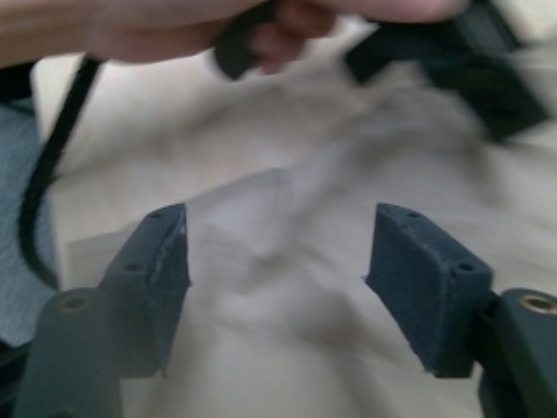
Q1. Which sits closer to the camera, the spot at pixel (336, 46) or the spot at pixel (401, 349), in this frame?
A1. the spot at pixel (401, 349)

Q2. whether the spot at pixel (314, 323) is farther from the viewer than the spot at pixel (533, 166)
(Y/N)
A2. N

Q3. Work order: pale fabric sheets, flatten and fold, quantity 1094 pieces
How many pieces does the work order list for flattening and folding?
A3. 1094 pieces

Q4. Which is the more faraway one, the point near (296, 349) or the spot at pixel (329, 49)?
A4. the spot at pixel (329, 49)

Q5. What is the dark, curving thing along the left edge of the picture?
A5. A black cord or cable

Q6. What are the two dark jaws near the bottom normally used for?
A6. Gripping and holding objects

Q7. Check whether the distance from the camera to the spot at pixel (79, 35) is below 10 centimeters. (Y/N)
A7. N

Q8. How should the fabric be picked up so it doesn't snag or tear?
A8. Pinch it gently and lift slowly

